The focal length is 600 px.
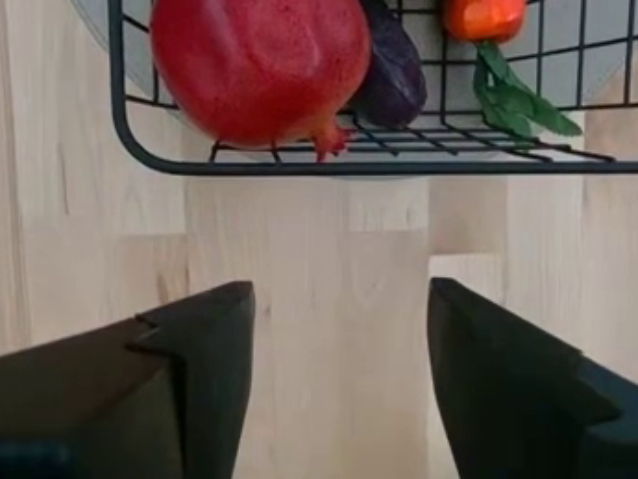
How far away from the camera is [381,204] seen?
1.136 feet

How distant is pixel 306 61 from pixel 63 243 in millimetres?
202

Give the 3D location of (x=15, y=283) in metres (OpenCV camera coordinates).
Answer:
(-0.173, 0.025, 0.326)

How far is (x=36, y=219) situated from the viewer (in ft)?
1.054

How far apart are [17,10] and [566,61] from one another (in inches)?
12.16

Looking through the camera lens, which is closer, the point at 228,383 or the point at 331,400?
the point at 228,383

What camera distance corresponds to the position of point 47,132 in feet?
1.030

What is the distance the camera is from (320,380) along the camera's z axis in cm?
35.9

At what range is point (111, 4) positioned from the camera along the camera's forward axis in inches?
7.72

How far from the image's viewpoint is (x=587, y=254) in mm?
368

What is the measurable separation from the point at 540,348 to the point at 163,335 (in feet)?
0.158

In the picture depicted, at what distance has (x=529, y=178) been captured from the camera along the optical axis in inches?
14.01

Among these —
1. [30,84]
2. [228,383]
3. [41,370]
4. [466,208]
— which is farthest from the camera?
[466,208]

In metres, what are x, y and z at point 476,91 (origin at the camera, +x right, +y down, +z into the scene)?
(0.086, -0.082, 0.330)

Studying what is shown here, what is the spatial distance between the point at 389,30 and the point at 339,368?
194 millimetres

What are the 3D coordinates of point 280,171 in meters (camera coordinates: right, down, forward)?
(-0.015, -0.025, 0.215)

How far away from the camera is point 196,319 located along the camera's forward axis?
0.084m

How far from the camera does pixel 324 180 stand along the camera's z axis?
0.339 metres

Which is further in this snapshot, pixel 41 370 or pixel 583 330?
pixel 583 330

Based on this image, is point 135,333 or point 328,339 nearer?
point 135,333

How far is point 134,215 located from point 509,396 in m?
0.286

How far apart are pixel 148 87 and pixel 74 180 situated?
67 mm

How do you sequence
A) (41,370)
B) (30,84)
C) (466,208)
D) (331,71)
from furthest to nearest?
(466,208), (30,84), (331,71), (41,370)
